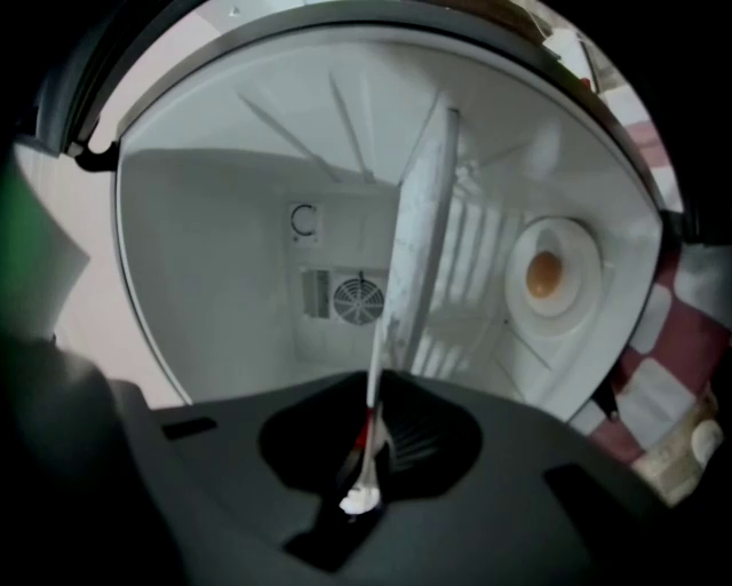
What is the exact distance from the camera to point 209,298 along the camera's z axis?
0.435ft

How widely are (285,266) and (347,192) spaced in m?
0.149

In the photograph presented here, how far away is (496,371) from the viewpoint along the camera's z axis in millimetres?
235

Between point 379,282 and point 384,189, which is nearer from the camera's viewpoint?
point 384,189

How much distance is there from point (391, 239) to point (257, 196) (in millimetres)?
183

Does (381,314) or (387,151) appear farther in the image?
(381,314)

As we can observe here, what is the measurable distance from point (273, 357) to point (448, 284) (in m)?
0.311

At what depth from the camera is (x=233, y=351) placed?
168mm

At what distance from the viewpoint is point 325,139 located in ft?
0.282

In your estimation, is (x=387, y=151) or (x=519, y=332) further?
(x=519, y=332)

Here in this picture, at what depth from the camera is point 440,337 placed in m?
0.296

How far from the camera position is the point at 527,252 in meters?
0.182

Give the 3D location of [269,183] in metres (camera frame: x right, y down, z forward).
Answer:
(-0.128, -0.135, 0.182)

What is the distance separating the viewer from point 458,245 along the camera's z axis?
236 mm

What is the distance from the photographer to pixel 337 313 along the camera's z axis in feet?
0.922

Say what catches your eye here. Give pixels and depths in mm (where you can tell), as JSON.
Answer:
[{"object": "slatted shelf", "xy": [474, 269], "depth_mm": 247}, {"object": "small dish", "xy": [553, 275]}, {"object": "plate", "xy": [581, 291]}]

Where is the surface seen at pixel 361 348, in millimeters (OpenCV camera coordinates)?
(-15, 112, 314)

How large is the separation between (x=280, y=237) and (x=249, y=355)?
17.6 cm
